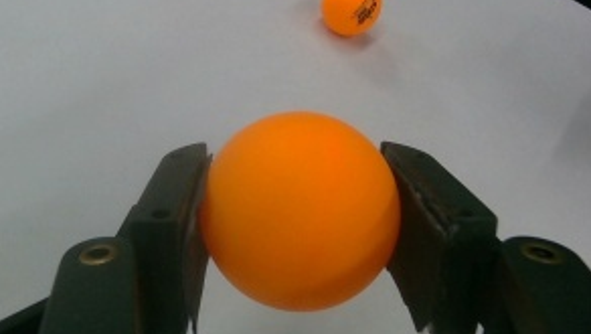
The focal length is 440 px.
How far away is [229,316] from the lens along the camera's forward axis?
0.18 metres

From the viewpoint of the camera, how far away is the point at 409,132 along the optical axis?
27.4 cm

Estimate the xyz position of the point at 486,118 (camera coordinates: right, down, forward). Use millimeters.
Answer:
(125, -32, 302)

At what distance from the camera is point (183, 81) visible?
245 millimetres

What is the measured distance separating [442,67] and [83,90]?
0.24 m

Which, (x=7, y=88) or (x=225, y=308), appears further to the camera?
(x=7, y=88)

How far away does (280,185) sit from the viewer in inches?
2.55

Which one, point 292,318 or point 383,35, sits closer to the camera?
point 292,318

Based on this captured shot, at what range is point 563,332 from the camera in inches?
2.19

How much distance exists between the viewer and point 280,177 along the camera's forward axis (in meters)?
0.07

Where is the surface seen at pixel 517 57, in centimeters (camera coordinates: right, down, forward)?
(17.0, -8.5, 35.5)

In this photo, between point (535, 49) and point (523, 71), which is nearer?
point (523, 71)

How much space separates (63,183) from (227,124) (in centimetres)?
8.8

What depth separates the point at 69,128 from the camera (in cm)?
20.6

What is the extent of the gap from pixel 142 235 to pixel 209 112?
17.4 centimetres

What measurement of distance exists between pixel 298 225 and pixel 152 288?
0.03m

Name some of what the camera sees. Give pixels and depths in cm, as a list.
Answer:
- held ball (300,209): 6.4 cm

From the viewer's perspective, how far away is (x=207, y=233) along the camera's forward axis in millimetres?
81
